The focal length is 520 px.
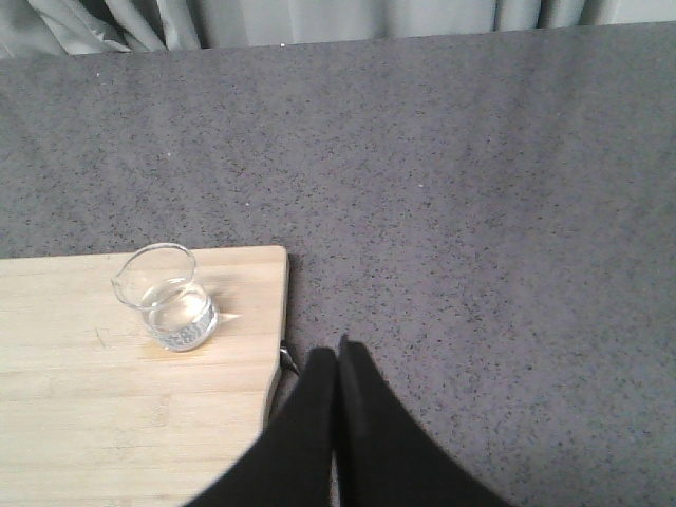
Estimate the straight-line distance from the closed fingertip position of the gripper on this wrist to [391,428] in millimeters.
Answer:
37

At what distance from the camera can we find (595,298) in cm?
37.1

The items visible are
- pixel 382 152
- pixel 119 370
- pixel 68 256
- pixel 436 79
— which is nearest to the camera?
pixel 119 370

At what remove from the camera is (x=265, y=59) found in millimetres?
601

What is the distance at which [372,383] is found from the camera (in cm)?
9.5

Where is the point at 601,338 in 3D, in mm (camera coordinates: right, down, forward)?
(175, 65, 351)

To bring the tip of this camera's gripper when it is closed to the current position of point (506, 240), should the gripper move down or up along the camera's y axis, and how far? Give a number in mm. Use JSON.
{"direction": "up", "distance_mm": 33}

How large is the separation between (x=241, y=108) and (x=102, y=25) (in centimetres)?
21.4

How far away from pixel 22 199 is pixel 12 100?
0.173 meters

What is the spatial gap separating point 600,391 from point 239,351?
23.2 cm

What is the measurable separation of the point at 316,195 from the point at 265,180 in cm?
5.3

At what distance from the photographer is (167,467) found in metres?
0.299

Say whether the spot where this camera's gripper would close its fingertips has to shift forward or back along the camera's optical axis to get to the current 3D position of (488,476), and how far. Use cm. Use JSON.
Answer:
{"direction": "forward", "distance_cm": 18.4}

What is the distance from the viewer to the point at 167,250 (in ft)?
1.077

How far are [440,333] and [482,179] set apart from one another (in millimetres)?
161

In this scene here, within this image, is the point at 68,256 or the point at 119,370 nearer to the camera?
the point at 119,370

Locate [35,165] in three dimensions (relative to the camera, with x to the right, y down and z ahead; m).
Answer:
(-0.298, -0.075, 0.508)

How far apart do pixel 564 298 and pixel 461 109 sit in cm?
23.0

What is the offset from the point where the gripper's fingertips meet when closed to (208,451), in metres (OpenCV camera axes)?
(-0.078, 0.090, 0.186)

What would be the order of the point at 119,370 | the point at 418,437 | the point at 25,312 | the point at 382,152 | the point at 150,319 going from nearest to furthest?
1. the point at 418,437
2. the point at 150,319
3. the point at 119,370
4. the point at 25,312
5. the point at 382,152

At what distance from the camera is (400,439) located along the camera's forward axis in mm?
78

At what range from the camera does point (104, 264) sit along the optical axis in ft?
1.306

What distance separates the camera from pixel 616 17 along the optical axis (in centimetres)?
59.1

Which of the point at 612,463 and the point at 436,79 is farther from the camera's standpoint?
the point at 436,79

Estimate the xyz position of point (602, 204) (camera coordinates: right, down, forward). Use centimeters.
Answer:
(21.3, -3.1, 42.6)

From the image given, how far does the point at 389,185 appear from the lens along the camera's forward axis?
1.502 feet

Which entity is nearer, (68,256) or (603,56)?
(68,256)
